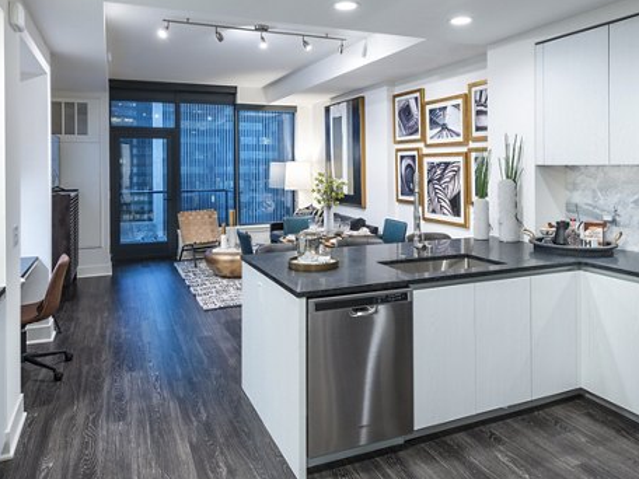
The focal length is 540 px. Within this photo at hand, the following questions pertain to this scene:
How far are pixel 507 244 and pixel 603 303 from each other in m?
0.95

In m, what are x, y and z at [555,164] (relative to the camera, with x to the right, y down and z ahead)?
(1.66, -0.53, 3.79)

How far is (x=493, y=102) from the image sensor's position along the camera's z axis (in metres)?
4.32

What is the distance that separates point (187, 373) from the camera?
3933 millimetres

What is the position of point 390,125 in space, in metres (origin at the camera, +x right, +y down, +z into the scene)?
(0.90, -1.45, 6.86)

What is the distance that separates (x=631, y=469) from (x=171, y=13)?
4824 millimetres

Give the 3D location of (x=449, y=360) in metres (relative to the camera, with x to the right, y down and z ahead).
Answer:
(0.70, 0.65, 2.90)

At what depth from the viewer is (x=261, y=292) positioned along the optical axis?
303 centimetres

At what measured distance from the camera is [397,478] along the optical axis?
8.38ft

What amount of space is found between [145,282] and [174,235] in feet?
6.66

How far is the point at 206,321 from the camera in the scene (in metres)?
5.27

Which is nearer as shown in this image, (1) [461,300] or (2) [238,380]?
(1) [461,300]

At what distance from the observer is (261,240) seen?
9.26m

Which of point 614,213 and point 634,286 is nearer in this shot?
point 634,286

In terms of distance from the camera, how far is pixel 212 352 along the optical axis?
4.37 m

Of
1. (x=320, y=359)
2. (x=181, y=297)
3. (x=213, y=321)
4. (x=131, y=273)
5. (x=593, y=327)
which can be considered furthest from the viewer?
(x=131, y=273)

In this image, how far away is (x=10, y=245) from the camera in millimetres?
2864

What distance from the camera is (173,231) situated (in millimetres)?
9130

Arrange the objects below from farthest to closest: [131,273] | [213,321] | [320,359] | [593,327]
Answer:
[131,273]
[213,321]
[593,327]
[320,359]

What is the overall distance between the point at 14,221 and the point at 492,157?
3433 mm

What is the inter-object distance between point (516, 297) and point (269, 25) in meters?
3.76

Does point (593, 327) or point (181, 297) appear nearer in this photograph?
point (593, 327)

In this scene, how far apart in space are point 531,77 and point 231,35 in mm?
3226
